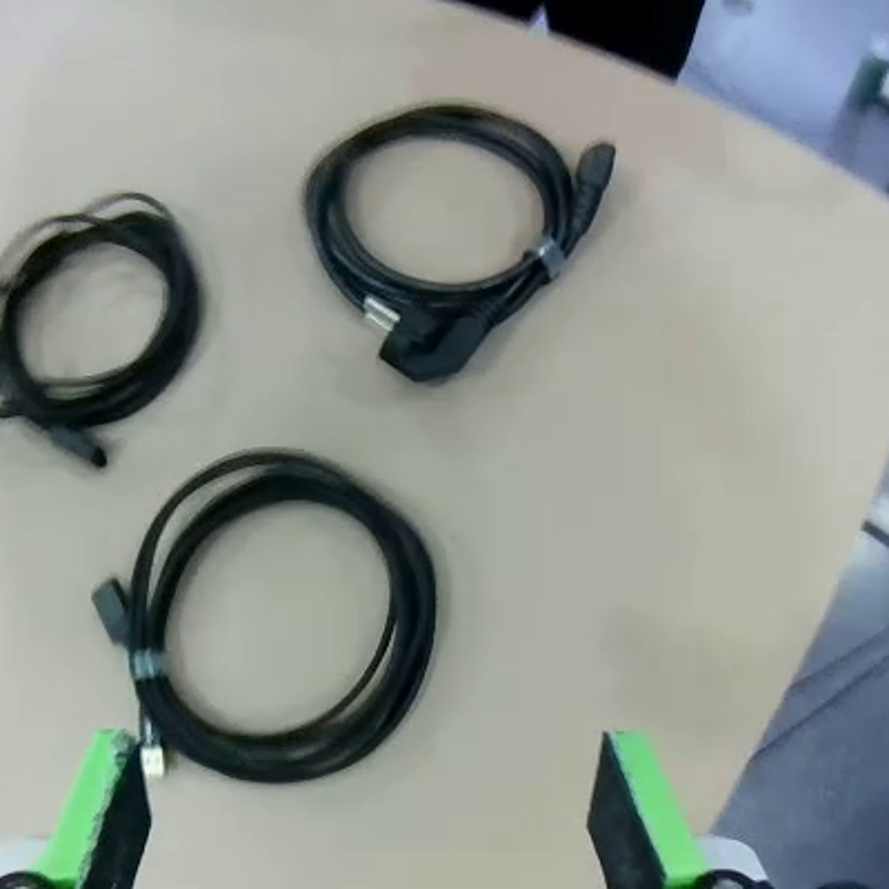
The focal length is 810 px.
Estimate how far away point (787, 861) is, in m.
1.050
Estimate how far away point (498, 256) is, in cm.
40.7
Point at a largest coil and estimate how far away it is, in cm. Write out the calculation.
Pixel: (412, 607)
Opposite edges: (173, 752), (376, 493)
Span in pixels = √((376 - 173)² + (752 - 493)²) = 329 px
Physical span ≈ 15.6 cm
Distance = focal length · physical span / span in pixels = 810 · 15.6 / 329 = 38.4 cm
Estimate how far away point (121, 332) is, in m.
0.440
